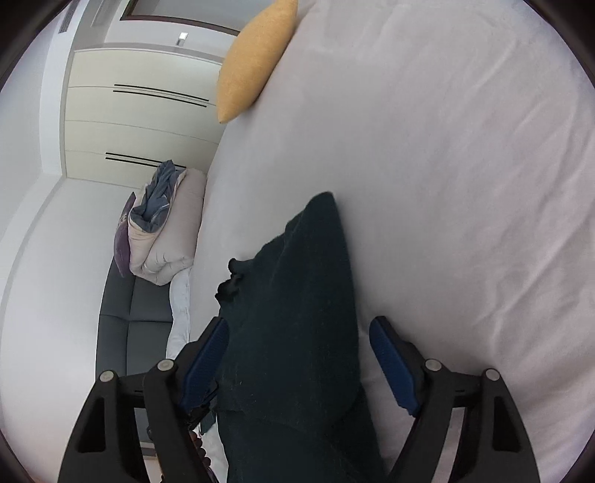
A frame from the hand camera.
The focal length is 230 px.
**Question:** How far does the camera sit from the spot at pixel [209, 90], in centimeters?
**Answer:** around 150.8cm

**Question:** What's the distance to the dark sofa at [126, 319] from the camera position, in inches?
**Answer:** around 47.5in

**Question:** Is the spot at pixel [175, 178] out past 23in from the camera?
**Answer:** yes

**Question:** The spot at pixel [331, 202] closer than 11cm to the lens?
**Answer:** no

